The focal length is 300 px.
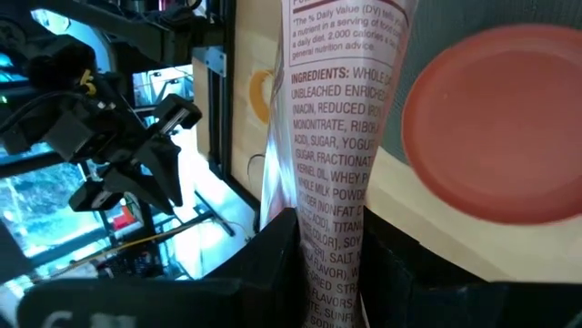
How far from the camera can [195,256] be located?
12.271 ft

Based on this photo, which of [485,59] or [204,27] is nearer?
[485,59]

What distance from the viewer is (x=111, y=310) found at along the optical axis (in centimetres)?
3.6

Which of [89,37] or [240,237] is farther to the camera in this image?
[240,237]

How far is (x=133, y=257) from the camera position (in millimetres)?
2152

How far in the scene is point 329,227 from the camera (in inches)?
3.09

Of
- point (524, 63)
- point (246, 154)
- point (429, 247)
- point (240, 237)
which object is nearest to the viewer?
point (524, 63)

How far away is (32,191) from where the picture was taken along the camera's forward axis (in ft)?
8.89

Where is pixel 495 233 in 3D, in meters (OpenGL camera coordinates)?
(0.247, -0.082, -0.358)

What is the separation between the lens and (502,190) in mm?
323

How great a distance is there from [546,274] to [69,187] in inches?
142.49

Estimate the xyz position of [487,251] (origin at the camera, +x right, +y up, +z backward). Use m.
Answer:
(0.248, -0.108, -0.372)

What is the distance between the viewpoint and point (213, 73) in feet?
2.23

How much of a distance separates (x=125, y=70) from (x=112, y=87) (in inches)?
22.15

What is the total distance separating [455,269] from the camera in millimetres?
62

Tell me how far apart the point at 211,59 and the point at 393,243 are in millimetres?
666

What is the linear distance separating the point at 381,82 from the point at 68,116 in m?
0.33
